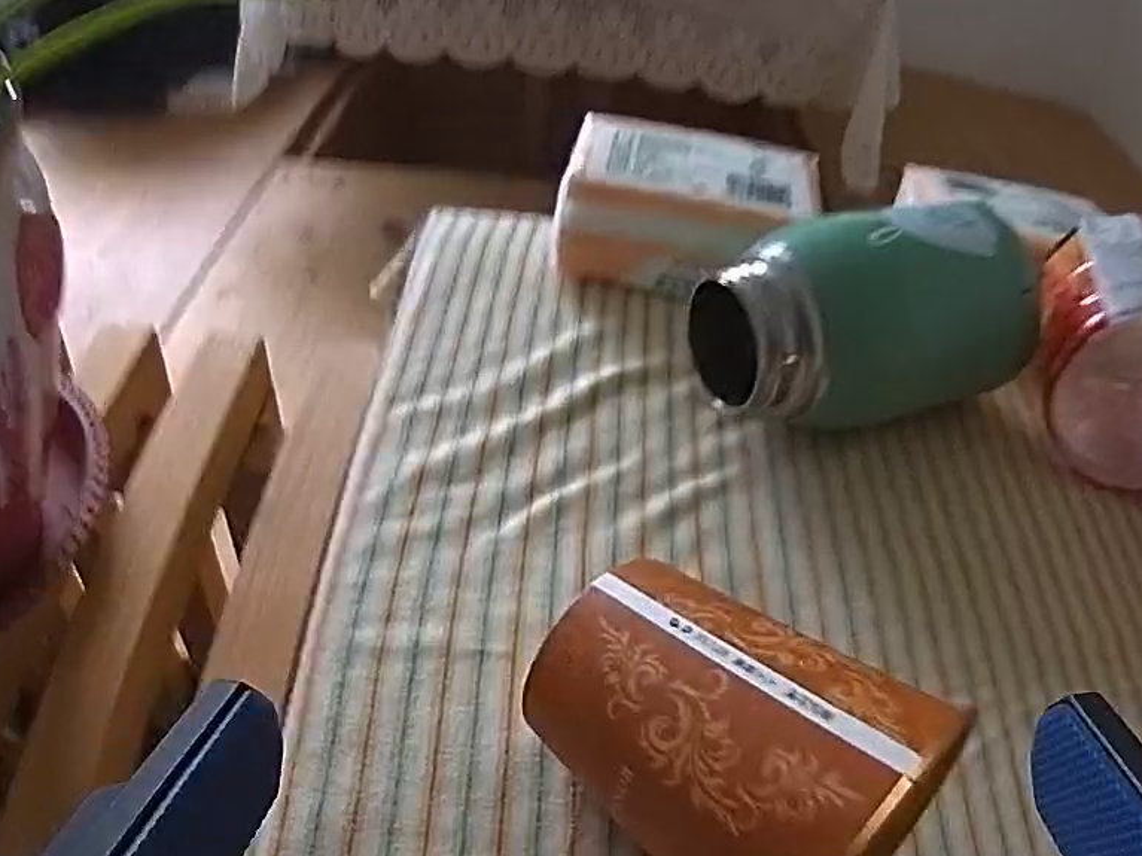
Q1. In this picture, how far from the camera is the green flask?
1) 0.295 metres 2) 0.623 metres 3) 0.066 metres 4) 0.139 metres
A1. 1

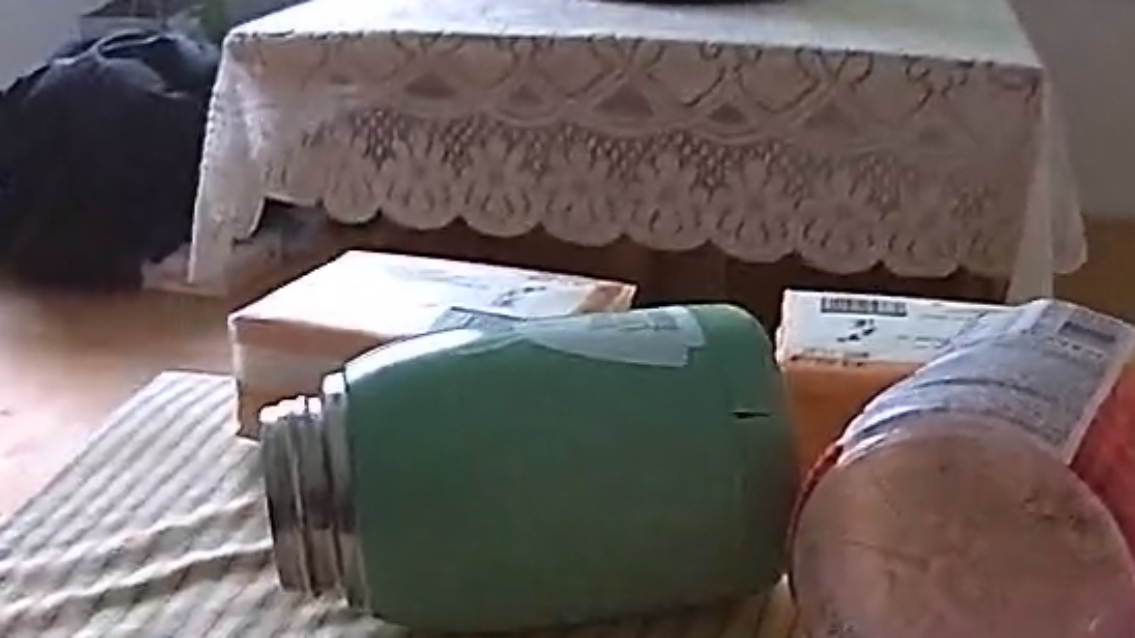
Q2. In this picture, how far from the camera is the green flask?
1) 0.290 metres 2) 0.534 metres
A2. 1

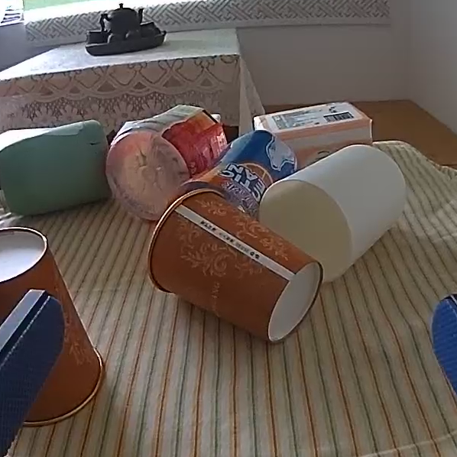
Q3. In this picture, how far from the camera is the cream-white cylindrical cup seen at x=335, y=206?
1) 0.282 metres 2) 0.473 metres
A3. 1

